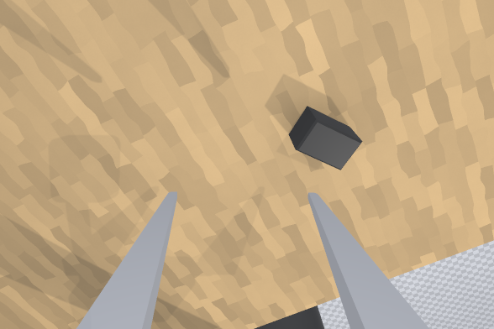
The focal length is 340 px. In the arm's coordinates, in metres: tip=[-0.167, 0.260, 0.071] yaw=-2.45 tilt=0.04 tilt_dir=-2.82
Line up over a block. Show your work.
Block: pixel (324, 138)
Where the gripper would land: (236, 147)
Gap right in the picture ≈ 0.057 m
Gap up in the picture ≈ 0.020 m
Picture right, in the arm's axes = (cos(yaw), sin(yaw)) = (cos(-2.45), sin(-2.45)) = (-0.770, -0.638)
Picture up, in the arm's axes = (-sin(yaw), cos(yaw)) = (0.638, -0.770)
Move = gap right × picture right + gap up × picture up = 0.057 × (-0.770, -0.638) + 0.020 × (0.638, -0.770) = (-0.031, -0.052) m
New position = tip + move = (-0.167, 0.260) + (-0.031, -0.052) = (-0.198, 0.208) m
Length of the move = √((-0.031)² + (-0.052)²) = 0.061 m
Lined up before moving (within 0.02 m)? 0.061 ≥ 0.02, so no
